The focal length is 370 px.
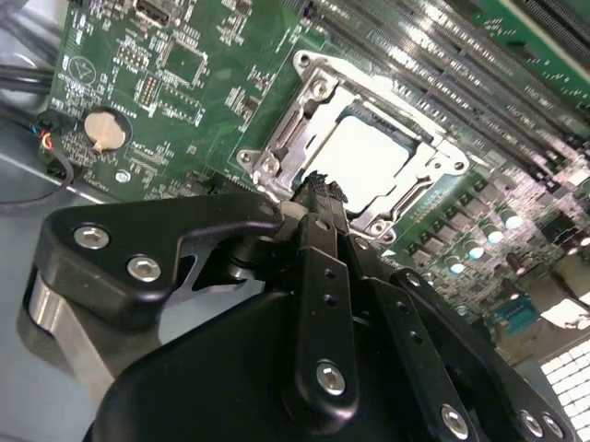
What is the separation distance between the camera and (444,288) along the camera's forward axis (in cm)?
23.6

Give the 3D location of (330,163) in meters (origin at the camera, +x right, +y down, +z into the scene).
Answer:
(0.018, -0.028, 0.180)

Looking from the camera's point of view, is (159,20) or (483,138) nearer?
(159,20)

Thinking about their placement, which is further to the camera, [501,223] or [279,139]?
[501,223]

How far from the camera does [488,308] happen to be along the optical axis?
245 mm

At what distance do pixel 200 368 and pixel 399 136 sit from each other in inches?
5.77

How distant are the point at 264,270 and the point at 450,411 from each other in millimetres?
62

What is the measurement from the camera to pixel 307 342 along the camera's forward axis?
67 mm

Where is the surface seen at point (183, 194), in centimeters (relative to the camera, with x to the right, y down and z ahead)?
(-6.1, -1.4, 20.4)

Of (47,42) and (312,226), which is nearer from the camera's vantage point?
(312,226)

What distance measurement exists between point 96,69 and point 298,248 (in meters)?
0.136

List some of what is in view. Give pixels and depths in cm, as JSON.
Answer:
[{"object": "cpu cover", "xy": [277, 153], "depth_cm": 18.1}]

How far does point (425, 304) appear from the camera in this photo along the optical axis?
0.107m

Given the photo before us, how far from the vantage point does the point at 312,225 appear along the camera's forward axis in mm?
116

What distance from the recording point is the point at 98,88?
0.566 feet

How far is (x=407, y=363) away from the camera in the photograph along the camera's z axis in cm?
7.4

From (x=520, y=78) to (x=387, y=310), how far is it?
0.133 m

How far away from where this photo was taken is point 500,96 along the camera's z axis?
0.164 m
